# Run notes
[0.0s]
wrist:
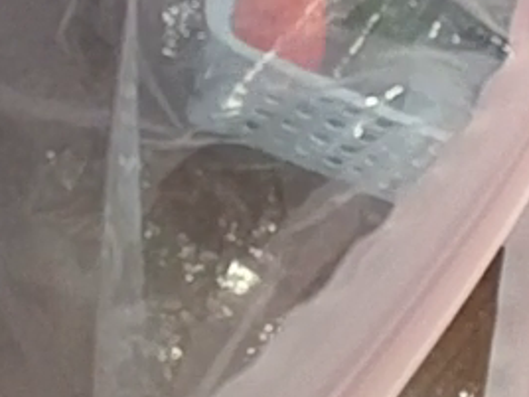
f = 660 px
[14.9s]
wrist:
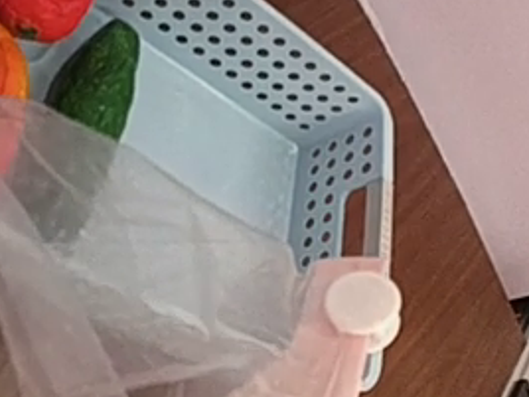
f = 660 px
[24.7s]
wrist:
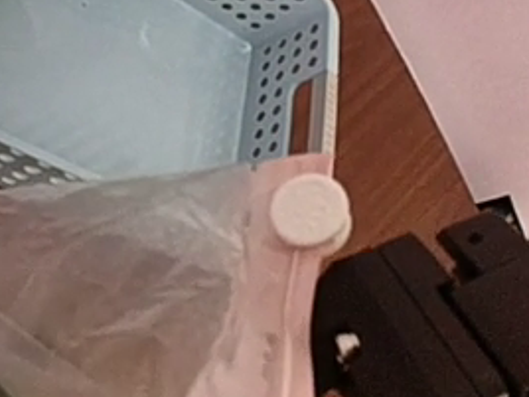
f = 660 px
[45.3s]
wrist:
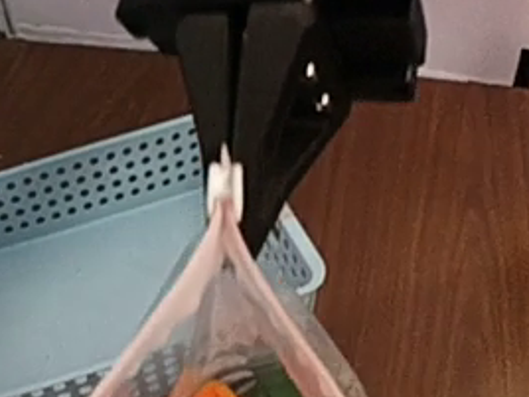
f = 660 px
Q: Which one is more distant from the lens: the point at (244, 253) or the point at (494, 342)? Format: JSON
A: {"answer": "point at (494, 342)"}
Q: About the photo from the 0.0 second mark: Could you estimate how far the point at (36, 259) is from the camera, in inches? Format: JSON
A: {"answer_in": 10.8}
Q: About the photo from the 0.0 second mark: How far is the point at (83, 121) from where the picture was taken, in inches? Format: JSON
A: {"answer_in": 11.9}
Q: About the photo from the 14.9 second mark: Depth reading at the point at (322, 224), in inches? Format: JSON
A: {"answer_in": 17.8}
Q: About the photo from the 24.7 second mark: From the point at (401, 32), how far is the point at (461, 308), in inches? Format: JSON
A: {"answer_in": 25.9}
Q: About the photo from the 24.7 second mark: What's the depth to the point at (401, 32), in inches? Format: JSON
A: {"answer_in": 28.7}
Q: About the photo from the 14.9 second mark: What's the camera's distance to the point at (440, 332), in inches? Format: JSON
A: {"answer_in": 23.3}
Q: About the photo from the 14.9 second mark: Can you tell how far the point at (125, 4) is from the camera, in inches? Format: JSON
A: {"answer_in": 15.8}
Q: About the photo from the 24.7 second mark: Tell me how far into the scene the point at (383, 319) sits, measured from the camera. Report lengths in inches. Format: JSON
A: {"answer_in": 4.4}
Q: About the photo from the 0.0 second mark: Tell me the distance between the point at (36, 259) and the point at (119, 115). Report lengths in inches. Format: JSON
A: {"answer_in": 3.2}
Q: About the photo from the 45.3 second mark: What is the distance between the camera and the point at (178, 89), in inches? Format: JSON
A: {"answer_in": 28.7}
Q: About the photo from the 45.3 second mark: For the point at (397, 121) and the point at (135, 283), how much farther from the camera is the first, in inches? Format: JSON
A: {"answer_in": 5.6}
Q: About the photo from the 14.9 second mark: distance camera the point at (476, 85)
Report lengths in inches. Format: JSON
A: {"answer_in": 26.8}
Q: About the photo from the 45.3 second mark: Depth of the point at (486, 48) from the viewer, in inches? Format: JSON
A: {"answer_in": 30.0}
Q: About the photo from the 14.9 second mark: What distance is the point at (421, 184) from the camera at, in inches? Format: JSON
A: {"answer_in": 25.1}
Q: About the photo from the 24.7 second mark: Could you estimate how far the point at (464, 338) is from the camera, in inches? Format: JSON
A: {"answer_in": 4.2}
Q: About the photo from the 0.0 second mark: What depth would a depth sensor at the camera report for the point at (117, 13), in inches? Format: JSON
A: {"answer_in": 12.7}
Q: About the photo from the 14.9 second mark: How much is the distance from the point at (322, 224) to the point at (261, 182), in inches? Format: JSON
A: {"answer_in": 2.1}
